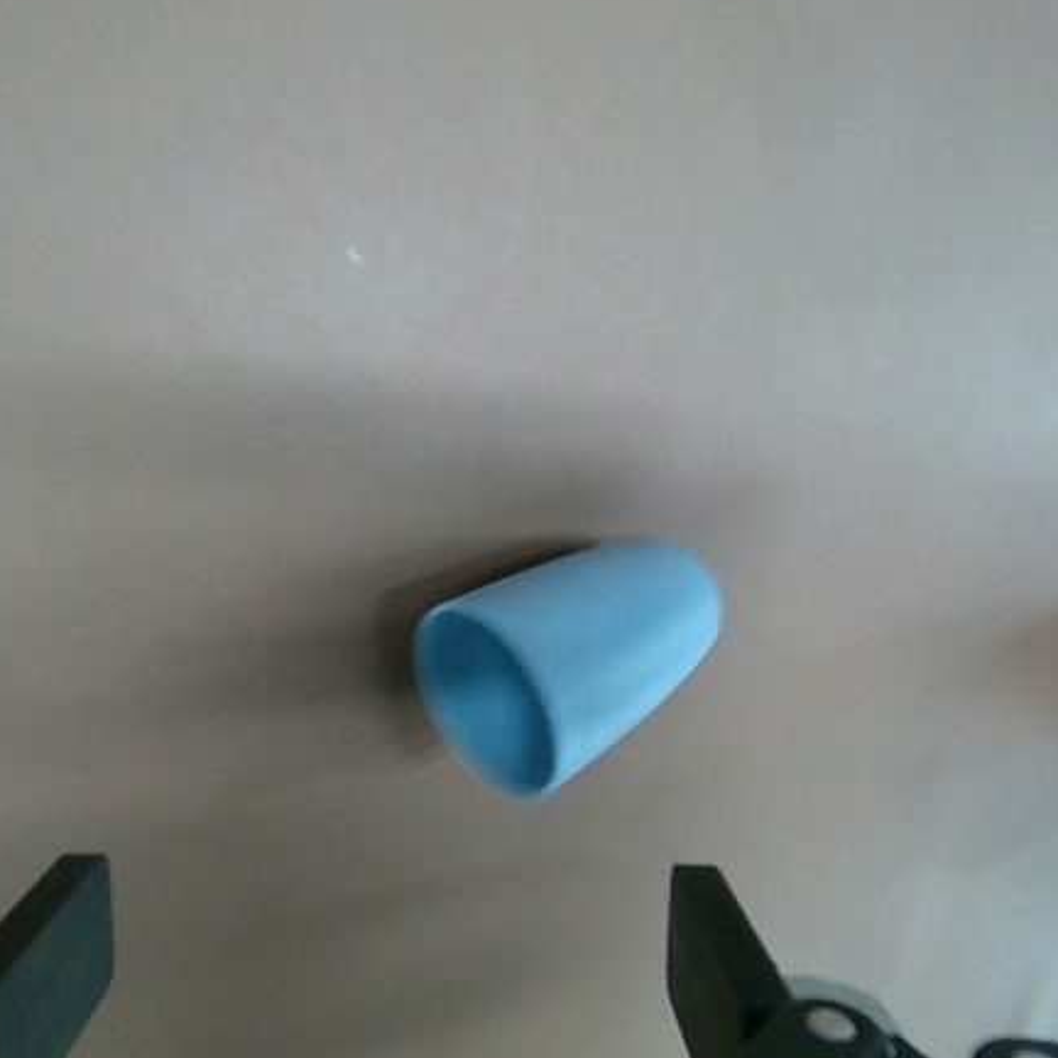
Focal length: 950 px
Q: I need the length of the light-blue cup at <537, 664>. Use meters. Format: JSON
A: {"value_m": 0.125}
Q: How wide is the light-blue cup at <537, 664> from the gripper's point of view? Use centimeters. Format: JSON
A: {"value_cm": 6.8}
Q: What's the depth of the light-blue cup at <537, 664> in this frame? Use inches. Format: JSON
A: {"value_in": 12.1}
